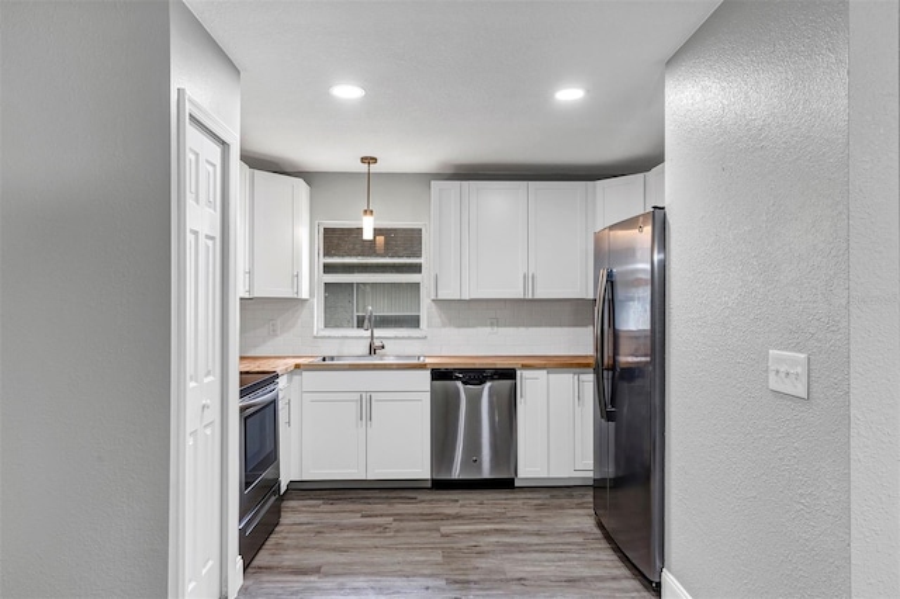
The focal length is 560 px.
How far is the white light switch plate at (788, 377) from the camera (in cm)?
155.1
